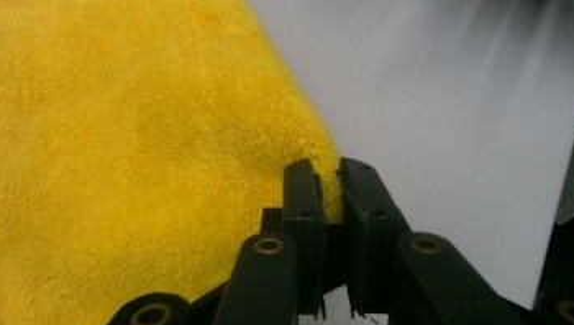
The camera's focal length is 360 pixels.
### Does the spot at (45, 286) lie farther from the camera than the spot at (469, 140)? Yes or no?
no

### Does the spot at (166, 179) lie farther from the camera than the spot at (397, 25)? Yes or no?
no

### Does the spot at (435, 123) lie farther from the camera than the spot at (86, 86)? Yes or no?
yes

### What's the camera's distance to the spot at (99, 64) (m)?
0.163

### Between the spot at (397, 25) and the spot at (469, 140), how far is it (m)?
0.083

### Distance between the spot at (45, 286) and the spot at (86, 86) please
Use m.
0.090

